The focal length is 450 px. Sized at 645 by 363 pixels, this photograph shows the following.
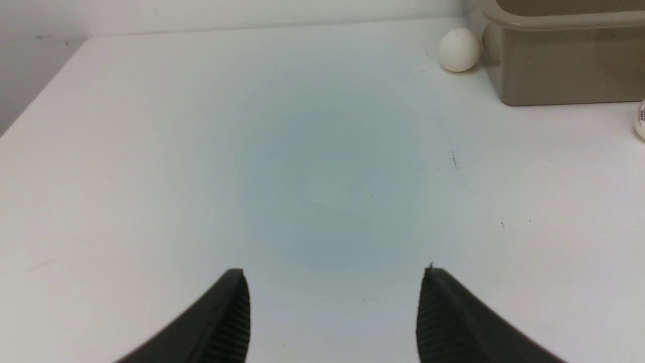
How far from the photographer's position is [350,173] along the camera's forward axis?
1.162ft

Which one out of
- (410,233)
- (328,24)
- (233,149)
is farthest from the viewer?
(328,24)

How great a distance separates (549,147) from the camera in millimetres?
363

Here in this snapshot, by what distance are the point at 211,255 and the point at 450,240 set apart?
0.158 meters

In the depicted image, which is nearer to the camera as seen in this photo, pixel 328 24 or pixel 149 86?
pixel 149 86

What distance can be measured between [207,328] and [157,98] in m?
0.412

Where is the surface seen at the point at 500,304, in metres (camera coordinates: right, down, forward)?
(0.101, 0.068, 0.264)

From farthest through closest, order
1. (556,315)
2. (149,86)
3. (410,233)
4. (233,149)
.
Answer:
1. (149,86)
2. (233,149)
3. (410,233)
4. (556,315)

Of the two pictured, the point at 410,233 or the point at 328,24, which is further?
the point at 328,24

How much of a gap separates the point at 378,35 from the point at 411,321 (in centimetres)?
36.8

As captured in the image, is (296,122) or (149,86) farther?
(149,86)

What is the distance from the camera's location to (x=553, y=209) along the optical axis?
1.032ft

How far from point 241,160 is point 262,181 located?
3.4 cm

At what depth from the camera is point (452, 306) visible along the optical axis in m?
0.094

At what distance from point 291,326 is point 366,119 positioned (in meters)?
0.209

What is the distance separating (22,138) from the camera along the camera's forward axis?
1.362 ft

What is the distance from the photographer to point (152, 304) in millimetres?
278

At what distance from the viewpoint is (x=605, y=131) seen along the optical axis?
37.3 cm

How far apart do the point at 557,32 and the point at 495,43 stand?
0.171 feet

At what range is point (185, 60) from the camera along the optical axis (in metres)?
0.509

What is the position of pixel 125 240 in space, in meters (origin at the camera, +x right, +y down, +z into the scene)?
(-0.138, 0.037, 0.317)

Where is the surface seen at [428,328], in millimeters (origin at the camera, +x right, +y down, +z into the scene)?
(25, 34, 109)

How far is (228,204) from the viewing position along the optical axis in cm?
33.8
